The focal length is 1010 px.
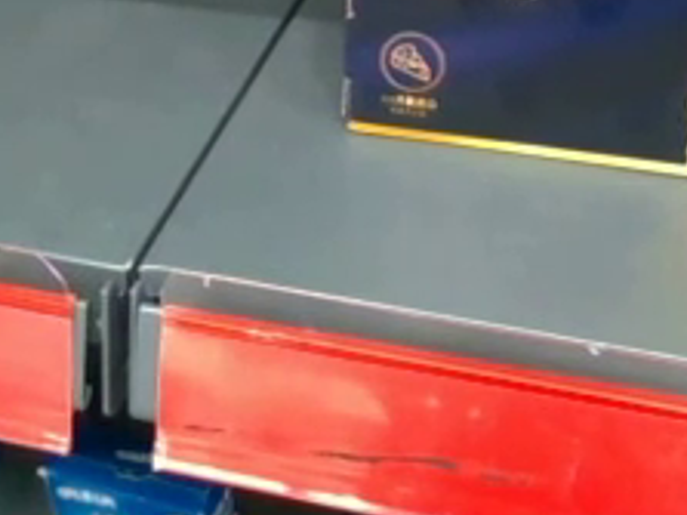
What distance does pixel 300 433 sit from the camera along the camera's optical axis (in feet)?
0.809

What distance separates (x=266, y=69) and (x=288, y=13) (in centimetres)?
3.9

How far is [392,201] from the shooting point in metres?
0.278

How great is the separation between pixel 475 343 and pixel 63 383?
4.16 inches

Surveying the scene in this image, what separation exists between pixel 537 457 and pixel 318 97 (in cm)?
13.6

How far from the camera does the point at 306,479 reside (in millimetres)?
250

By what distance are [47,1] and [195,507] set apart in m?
0.291

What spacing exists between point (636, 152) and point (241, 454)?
14.1cm

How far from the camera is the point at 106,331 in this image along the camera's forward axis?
25.1cm

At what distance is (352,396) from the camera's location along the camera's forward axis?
0.240 m

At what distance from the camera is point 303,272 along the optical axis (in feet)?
0.822

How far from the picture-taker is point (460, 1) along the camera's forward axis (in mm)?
280

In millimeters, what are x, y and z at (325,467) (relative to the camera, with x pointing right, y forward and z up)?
(-5, 249, -53)

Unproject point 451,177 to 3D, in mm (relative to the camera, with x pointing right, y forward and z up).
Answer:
(30, 289, 22)

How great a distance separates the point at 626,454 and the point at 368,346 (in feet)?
0.212

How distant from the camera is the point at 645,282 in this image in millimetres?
254

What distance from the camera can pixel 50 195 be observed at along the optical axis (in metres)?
0.274

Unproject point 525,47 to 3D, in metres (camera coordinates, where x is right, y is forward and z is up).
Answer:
(0.049, 0.284, 0.057)
